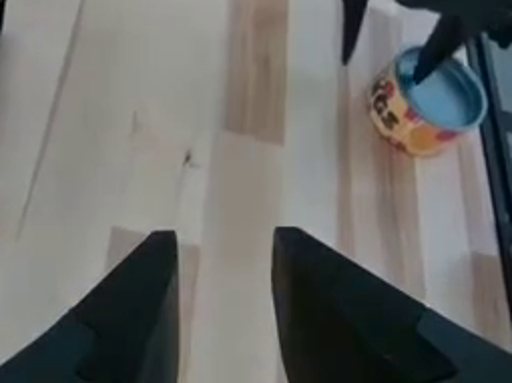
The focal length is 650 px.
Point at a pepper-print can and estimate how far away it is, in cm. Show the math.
Location: (424, 115)
Edge pixels: (389, 66), (459, 136)
Span in pixels = √((459 - 389)² + (136 - 66)²) = 99 px
Actual span ≈ 5.8 cm
Distance from the camera = focal length · actual span / span in pixels = 650 · 5.8 / 99 = 38.1 cm
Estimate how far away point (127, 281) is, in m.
0.08
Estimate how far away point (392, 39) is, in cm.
45.4
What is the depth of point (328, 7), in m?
0.45
